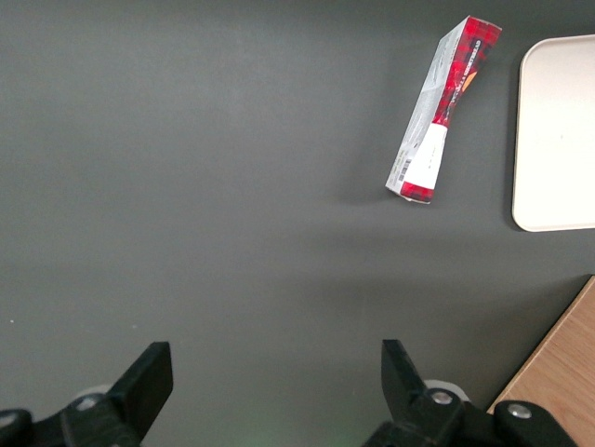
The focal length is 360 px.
1. please estimate depth for the point at column 342, row 429
25.0 inches
2. When you look at this photo, can you tell me which of the two, the point at column 46, row 275 or the point at column 537, row 50, is positioned farther away from the camera that took it?
the point at column 46, row 275
3. Find the distance between the point at column 19, row 67 and the camera.
20.3 inches
